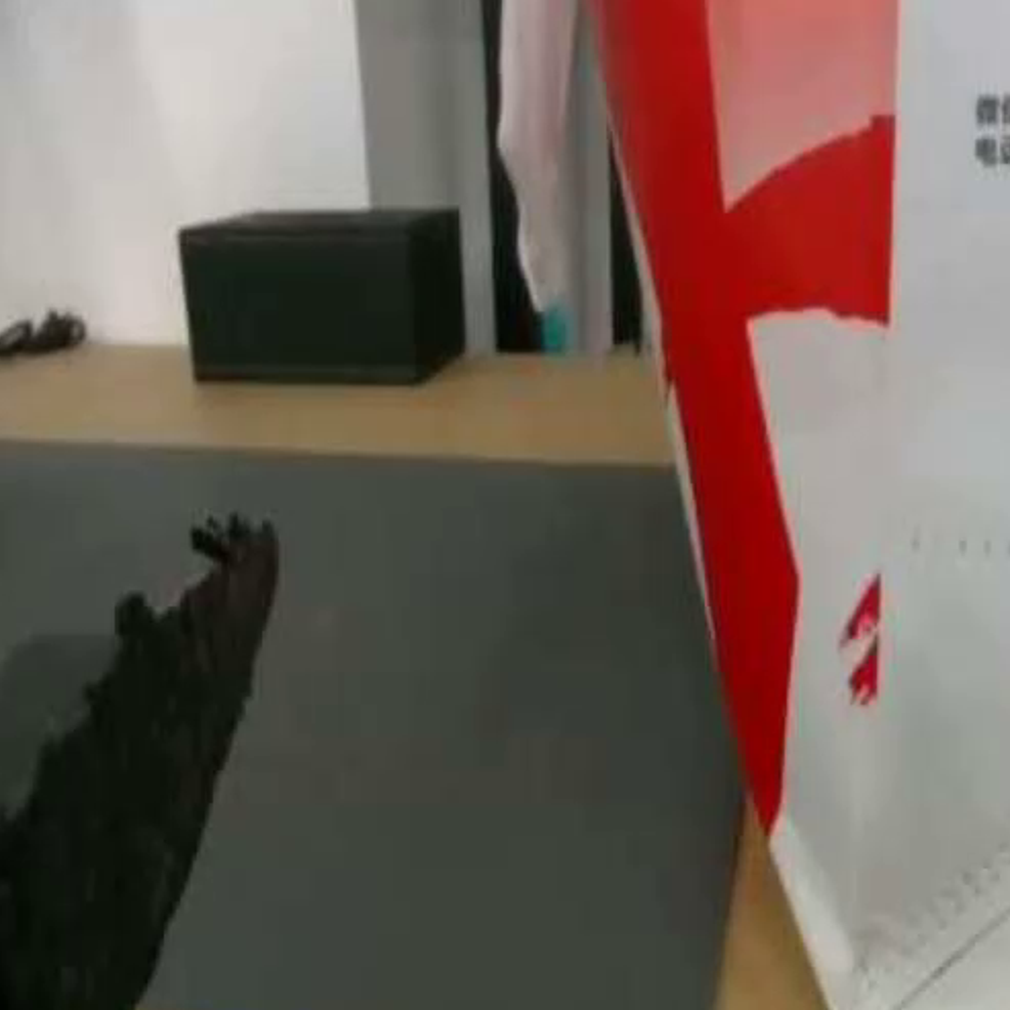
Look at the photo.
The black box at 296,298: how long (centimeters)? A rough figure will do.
22
